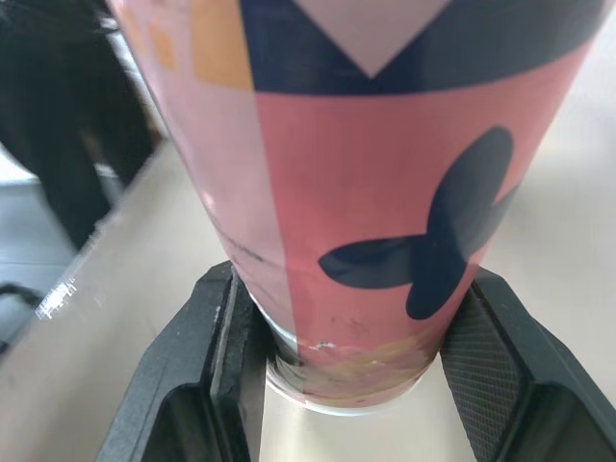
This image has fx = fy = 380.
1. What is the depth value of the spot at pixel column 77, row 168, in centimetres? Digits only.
83.1
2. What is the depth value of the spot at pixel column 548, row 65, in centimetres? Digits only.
4.5
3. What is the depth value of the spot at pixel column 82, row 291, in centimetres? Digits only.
17.3
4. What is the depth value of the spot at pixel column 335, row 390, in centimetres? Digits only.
7.5
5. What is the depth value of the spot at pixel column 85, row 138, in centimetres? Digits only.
83.2
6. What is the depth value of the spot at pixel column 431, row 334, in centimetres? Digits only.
6.8
